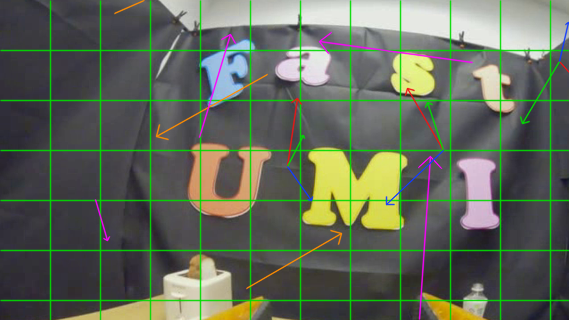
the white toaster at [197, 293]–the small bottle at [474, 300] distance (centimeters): 63.2
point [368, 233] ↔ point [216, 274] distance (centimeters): 51.7
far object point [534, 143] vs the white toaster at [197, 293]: point [534, 143]
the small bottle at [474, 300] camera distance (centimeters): 46.4
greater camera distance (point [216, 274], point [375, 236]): point [375, 236]
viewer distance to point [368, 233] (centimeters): 89.9
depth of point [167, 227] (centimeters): 99.0
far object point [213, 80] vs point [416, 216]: point [213, 80]
